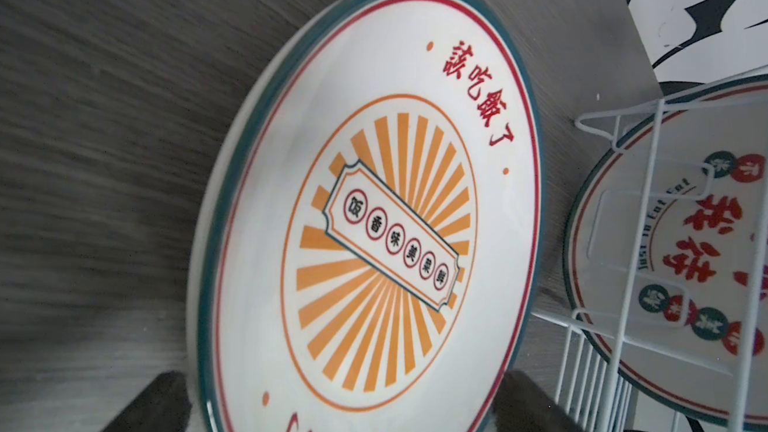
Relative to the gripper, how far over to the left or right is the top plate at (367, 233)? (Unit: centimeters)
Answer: 1.3 centimeters to the right
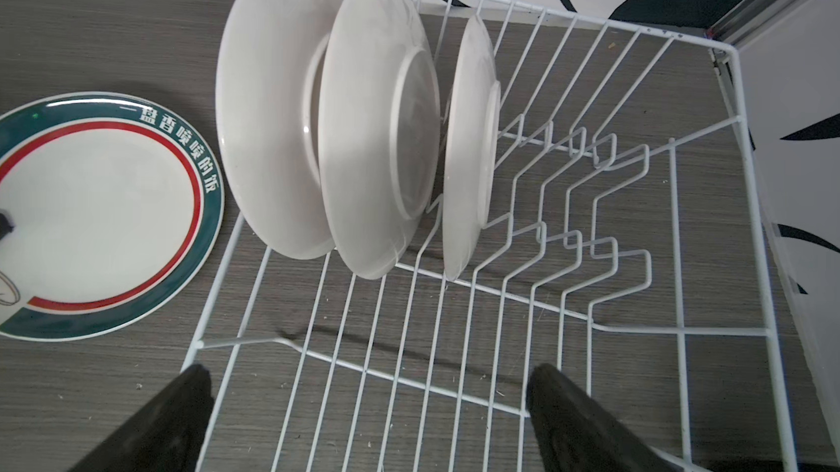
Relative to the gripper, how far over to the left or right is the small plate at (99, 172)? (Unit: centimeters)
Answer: 27.9 centimeters to the left
